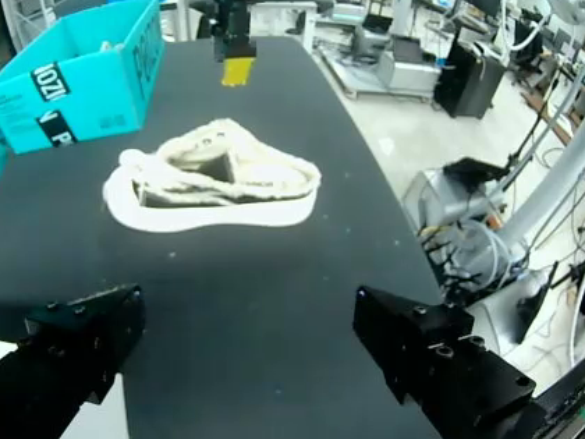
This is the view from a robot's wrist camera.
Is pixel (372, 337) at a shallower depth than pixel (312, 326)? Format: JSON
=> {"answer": true}
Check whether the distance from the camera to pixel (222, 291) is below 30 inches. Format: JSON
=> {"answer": true}
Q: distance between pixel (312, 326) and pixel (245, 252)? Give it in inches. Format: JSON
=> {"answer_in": 4.5}
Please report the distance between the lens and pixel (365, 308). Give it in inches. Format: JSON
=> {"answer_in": 4.1}
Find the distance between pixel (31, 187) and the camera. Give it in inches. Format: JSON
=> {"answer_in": 13.4}
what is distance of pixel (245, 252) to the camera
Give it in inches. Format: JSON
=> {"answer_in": 13.3}
